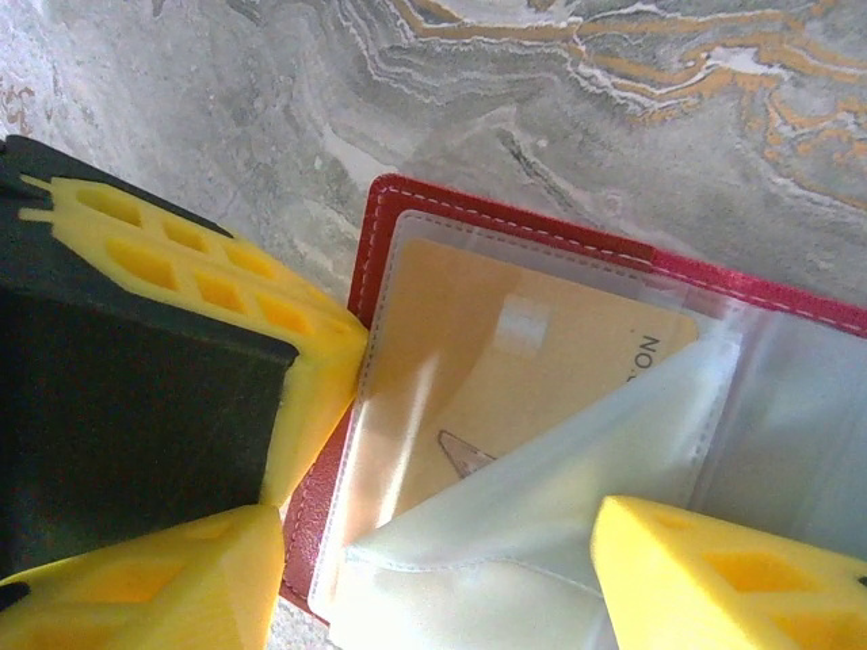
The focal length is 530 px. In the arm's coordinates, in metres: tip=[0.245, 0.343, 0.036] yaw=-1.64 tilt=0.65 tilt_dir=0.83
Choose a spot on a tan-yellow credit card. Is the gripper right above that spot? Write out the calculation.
Tan-yellow credit card: pixel (495, 351)
Spot straight below the gripper: (463, 509)
Error right in the picture ≈ 0.007 m
Error up in the picture ≈ 0.031 m
Picture right, in the arm's axes = (cos(yaw), sin(yaw)) = (cos(-1.64), sin(-1.64)) = (-0.069, -0.998)
Picture up, in the arm's axes = (-sin(yaw), cos(yaw)) = (0.998, -0.069)
Move = error right * picture right + error up * picture up = 0.007 * (-0.069, -0.998) + 0.031 * (0.998, -0.069) = (0.030, -0.009) m
Target = tip + move = (0.245, 0.343) + (0.030, -0.009) = (0.275, 0.334) m
Distance to move = sqrt(0.030^2 + (-0.009)^2) = 0.031 m
Lined up (within 0.02 m)? 0.031 >= 0.02, so no
